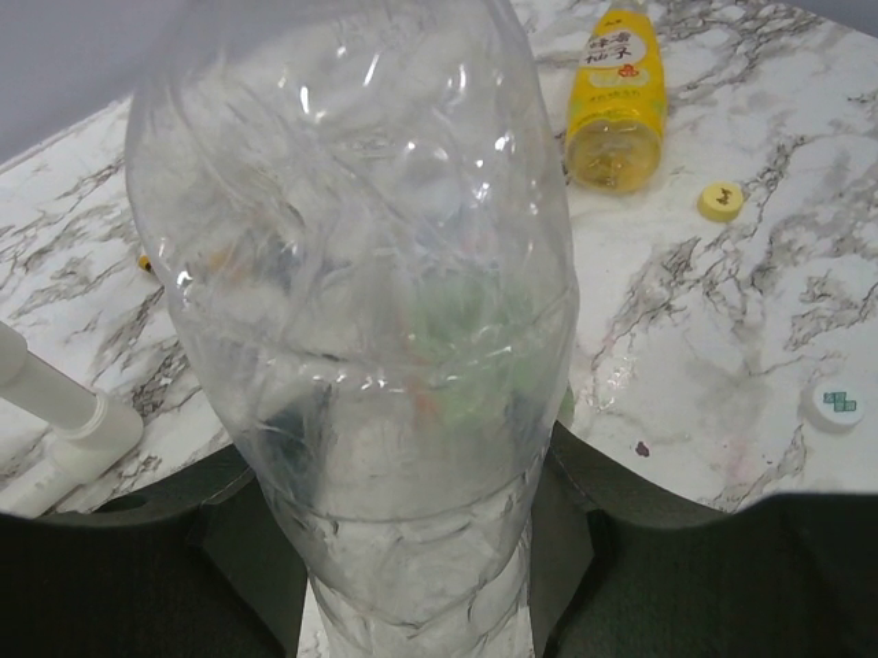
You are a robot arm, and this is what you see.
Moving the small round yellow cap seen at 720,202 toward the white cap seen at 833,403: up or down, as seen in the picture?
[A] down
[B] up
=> [A]
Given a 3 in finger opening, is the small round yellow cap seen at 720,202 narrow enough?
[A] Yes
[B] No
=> [A]
